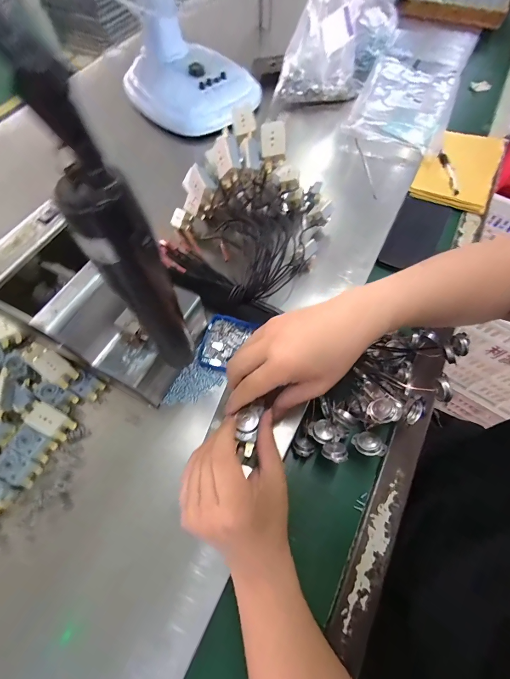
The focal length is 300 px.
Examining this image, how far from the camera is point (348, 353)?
10.67 inches

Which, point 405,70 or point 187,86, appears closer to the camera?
point 187,86

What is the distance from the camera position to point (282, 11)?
1.04 metres

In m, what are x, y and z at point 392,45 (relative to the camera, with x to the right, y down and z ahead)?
(0.333, -0.710, 0.734)

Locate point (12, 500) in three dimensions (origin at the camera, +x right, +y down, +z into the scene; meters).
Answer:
(-0.257, 0.172, 0.314)

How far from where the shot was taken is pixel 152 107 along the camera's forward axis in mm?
619

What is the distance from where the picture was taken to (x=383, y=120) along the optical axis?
1.935 ft

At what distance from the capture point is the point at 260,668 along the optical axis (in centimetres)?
23.6

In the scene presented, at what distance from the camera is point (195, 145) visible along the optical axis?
61.4 cm

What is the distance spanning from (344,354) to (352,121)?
0.54 metres

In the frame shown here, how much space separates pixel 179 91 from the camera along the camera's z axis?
59.6 cm

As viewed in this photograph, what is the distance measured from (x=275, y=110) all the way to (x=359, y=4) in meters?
0.28

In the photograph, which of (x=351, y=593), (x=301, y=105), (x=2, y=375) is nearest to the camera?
(x=351, y=593)

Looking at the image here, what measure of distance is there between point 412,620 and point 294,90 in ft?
2.90

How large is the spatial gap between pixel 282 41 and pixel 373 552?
1.55 m

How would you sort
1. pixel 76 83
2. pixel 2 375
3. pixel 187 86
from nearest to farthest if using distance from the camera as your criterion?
pixel 2 375, pixel 76 83, pixel 187 86

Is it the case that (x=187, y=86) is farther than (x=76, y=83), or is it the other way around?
(x=187, y=86)

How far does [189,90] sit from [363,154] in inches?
14.23

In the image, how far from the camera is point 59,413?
0.34 m

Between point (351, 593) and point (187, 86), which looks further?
point (187, 86)

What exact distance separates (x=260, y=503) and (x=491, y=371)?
79.0 cm

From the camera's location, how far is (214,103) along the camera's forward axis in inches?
23.43

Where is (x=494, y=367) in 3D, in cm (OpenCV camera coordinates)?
(58.9, 6.9, 73.3)
